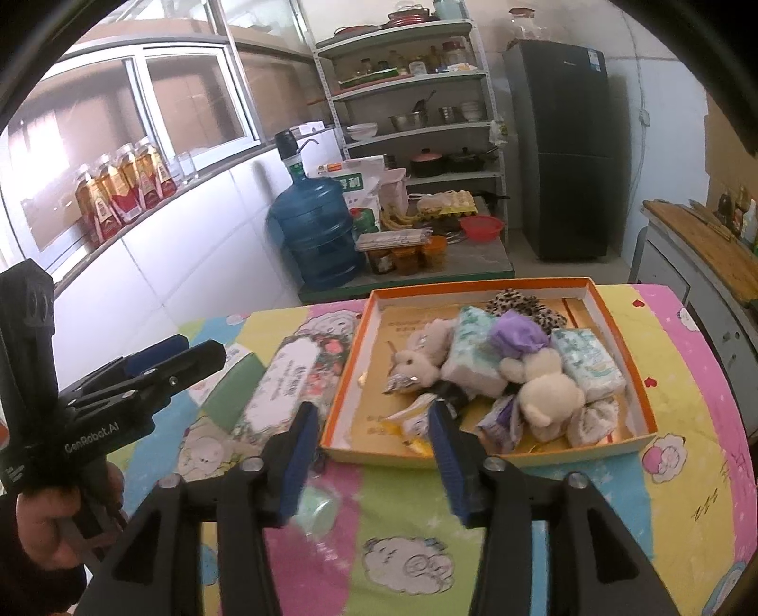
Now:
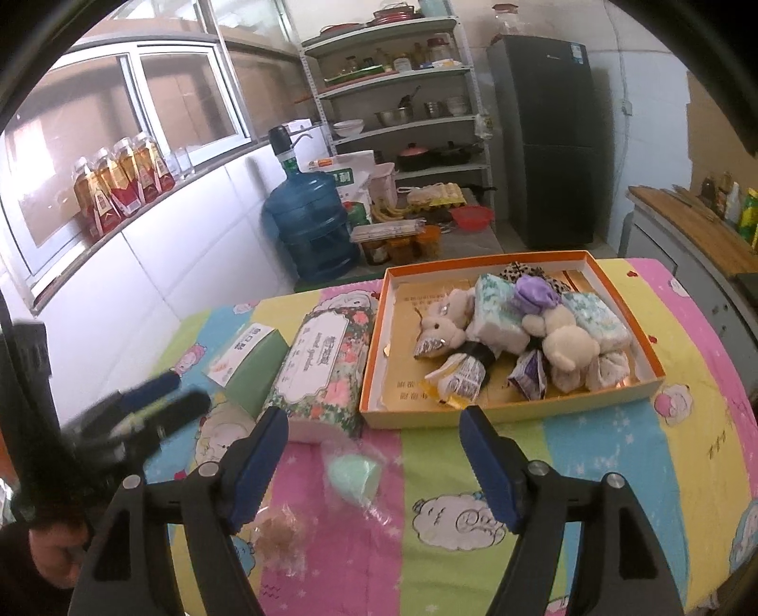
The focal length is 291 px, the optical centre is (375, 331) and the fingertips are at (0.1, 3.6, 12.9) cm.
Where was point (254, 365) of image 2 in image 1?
[230, 386]
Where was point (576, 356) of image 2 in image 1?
[553, 411]
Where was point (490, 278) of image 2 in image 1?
[472, 312]
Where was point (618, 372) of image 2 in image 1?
[602, 427]
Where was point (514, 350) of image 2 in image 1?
[490, 393]
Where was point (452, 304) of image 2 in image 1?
[429, 337]
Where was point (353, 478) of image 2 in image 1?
[309, 510]
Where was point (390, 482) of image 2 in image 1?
[345, 517]
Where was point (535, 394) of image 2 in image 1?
[507, 443]
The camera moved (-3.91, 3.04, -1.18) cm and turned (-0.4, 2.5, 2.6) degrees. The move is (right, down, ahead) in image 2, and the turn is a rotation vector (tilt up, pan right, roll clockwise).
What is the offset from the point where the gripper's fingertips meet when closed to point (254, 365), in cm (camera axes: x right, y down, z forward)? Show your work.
In image 1: (230, 386)
Lens distortion: too large to triangulate
Depth ≈ 29.3 cm
Right of the camera ≈ -13.1 cm
Down from the camera ≈ 3.7 cm
From the fingertips = (right, down, depth) − fingertips = (-13.1, 3.7, 29.3) − (0.1, 3.6, 12.9) = (-13.2, 0.1, 16.4) cm
Between the fingers? no
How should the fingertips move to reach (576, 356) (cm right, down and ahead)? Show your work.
In image 1: (553, 411)
Lens distortion: too large to triangulate
Depth ≈ 19.6 cm
Right of the camera ≈ 16.4 cm
Down from the camera ≈ 2.1 cm
From the fingertips = (right, down, depth) − fingertips = (16.4, 2.1, 19.6) − (0.1, 3.6, 12.9) = (16.3, -1.5, 6.7) cm
Between the fingers? no
